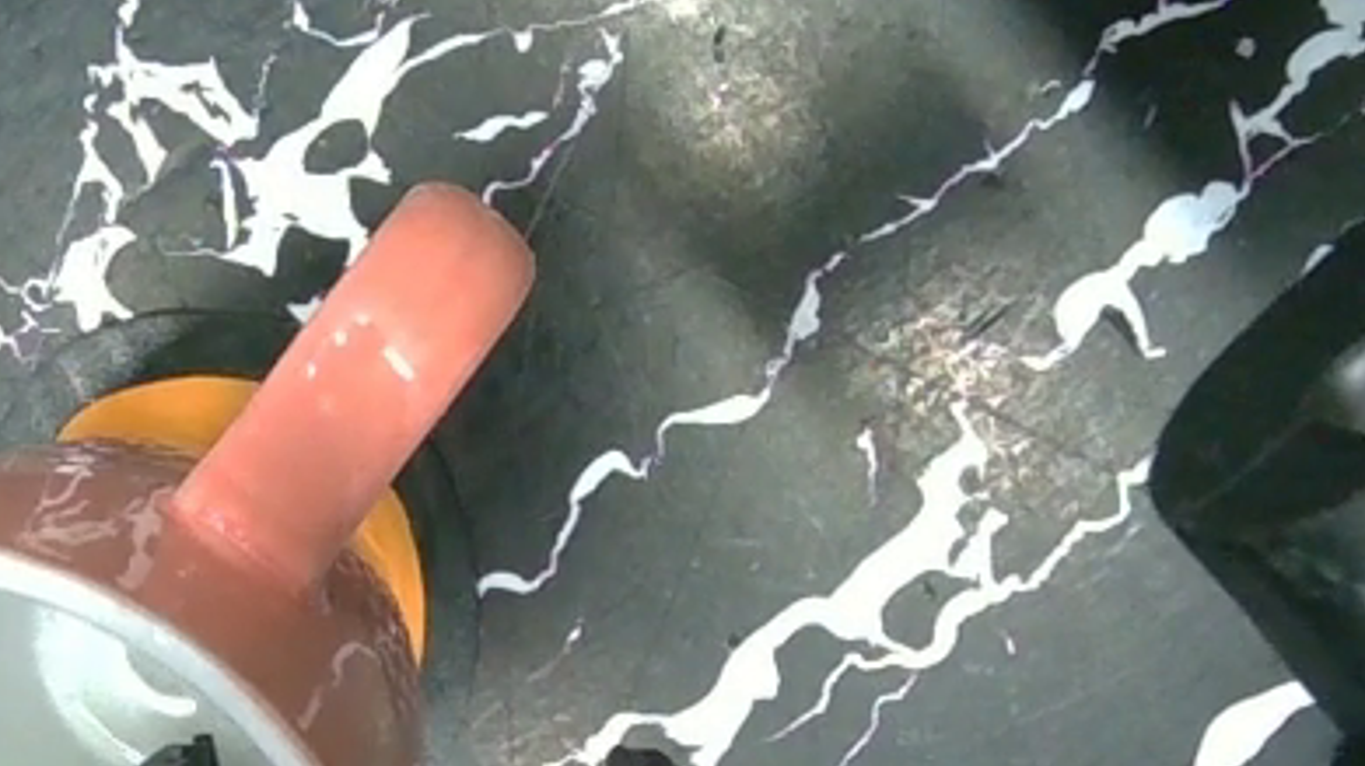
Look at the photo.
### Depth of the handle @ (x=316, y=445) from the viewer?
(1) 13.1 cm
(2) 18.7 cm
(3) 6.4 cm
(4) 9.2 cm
1

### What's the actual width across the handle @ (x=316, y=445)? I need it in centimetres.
1.3 cm

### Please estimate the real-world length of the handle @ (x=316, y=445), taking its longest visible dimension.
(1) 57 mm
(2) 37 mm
2

